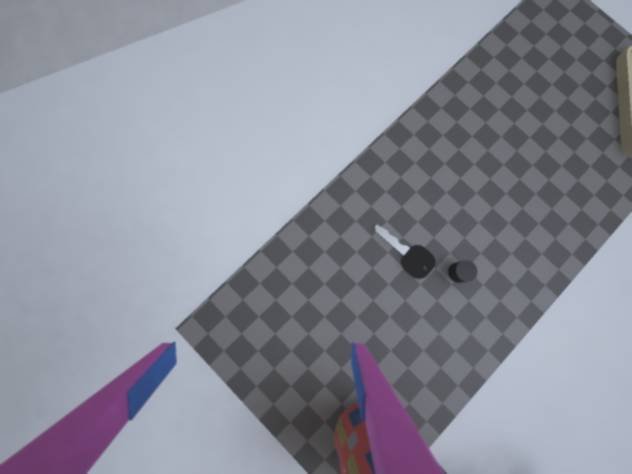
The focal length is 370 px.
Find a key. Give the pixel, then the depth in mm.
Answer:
(411, 256), 310 mm

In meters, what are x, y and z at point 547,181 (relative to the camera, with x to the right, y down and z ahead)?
(0.204, -0.049, 0.329)

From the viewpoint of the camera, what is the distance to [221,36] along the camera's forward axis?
342 mm

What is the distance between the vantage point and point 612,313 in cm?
31.2

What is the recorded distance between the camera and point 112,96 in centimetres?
32.8

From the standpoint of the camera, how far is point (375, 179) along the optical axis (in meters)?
0.323

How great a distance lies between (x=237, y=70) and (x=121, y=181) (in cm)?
14.0

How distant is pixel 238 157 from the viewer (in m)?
0.323

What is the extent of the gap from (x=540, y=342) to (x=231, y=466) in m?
0.263

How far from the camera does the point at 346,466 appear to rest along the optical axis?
0.706 feet

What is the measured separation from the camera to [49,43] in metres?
1.228

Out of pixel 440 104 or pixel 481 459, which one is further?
pixel 440 104

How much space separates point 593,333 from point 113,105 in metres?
0.451

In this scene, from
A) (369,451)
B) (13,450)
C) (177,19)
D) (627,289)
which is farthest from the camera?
(177,19)

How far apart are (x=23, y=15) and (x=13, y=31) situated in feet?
0.211

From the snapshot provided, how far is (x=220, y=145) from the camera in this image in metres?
0.324

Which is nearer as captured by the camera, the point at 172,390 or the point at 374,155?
the point at 172,390

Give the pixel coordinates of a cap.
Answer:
[462,272]

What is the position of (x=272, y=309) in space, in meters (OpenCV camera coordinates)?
(-0.035, 0.058, 0.300)
